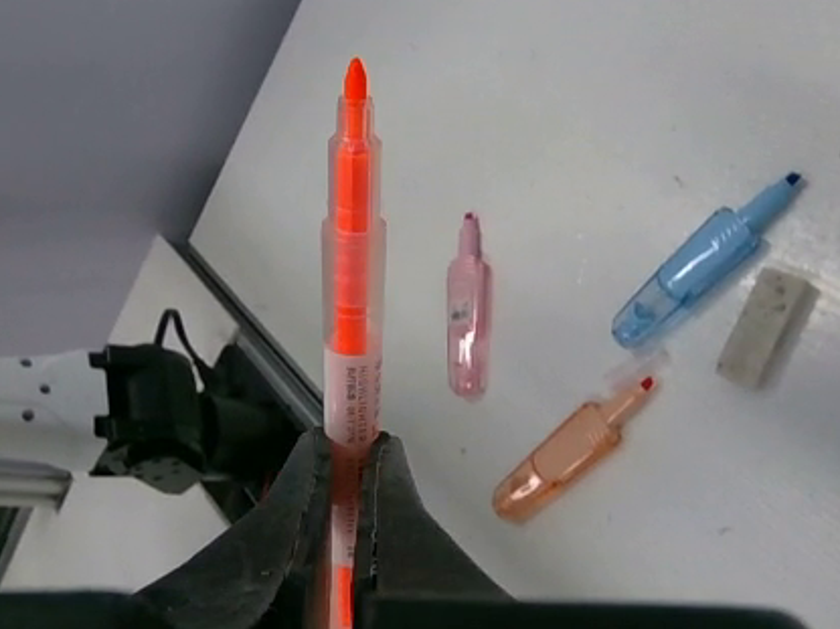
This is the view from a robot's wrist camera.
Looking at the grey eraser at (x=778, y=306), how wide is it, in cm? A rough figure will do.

Roughly 2 centimeters.

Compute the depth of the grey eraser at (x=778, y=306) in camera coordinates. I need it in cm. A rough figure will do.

35 centimeters.

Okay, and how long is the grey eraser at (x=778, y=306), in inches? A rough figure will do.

Around 2 inches long.

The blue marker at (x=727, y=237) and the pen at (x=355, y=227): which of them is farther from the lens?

My answer is the blue marker.

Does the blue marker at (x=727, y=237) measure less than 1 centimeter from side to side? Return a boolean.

false

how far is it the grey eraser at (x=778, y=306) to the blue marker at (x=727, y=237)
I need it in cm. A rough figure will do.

4 centimeters

